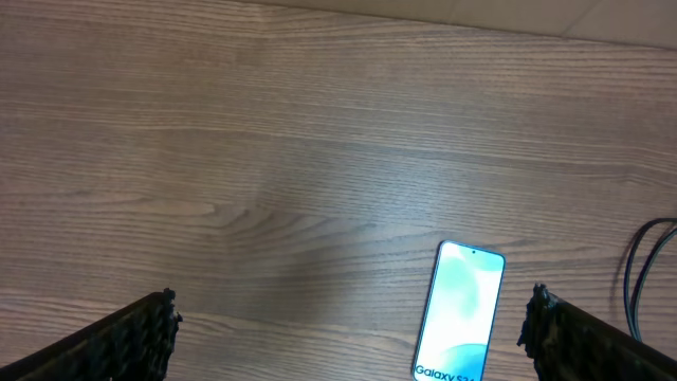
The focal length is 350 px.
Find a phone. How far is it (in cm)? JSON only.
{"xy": [452, 348], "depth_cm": 37.5}
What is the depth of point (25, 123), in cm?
40.6
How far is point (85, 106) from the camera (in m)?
0.41
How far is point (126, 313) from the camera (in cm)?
7.6
